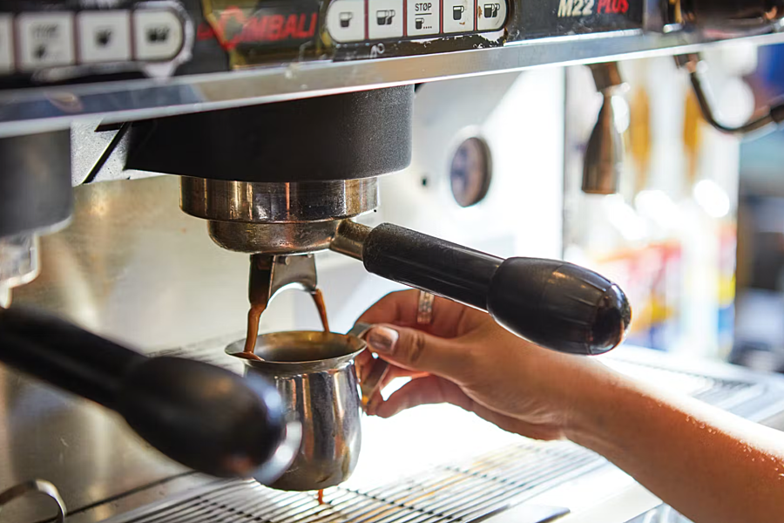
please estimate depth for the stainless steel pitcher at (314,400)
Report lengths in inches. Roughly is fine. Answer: Roughly 25 inches
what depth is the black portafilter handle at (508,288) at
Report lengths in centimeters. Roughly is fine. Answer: Roughly 54 centimeters
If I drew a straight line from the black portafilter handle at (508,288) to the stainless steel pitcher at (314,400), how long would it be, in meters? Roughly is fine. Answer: Roughly 0.13 meters
